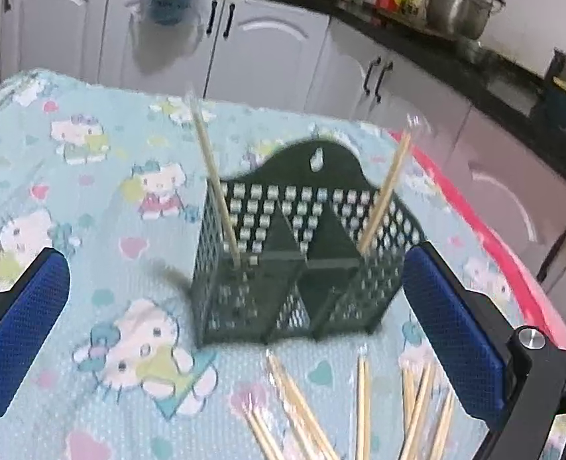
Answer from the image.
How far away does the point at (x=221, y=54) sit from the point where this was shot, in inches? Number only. 53.8
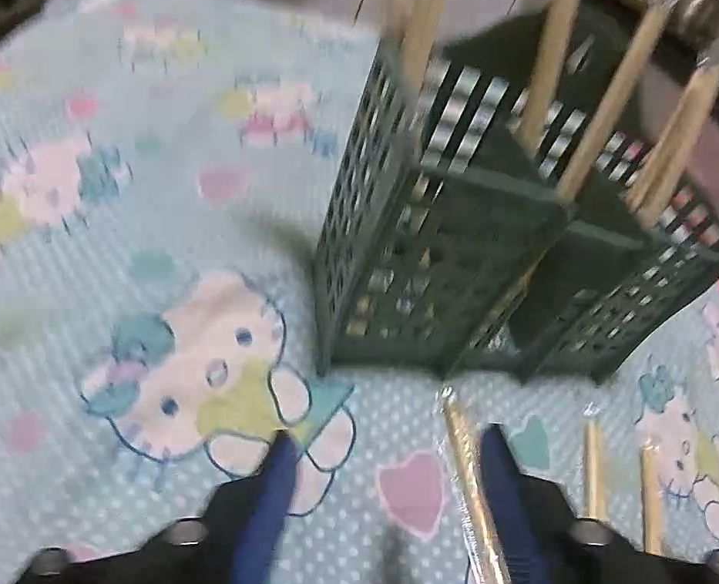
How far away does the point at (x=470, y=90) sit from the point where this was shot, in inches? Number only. 7.3
